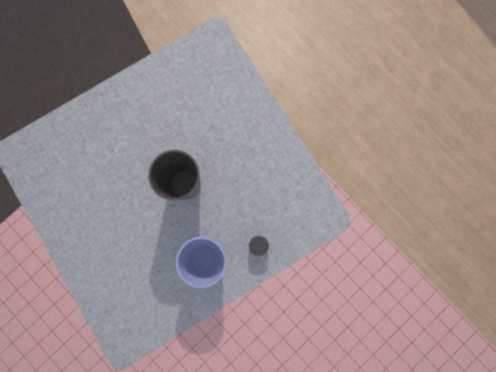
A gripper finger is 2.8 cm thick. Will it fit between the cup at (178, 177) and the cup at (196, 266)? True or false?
true
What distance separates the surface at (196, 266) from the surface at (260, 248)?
about 10.7 cm
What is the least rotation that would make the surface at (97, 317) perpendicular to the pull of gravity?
about 0 deg
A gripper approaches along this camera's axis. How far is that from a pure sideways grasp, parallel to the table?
about 83 deg
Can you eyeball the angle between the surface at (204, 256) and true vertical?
about 90 deg
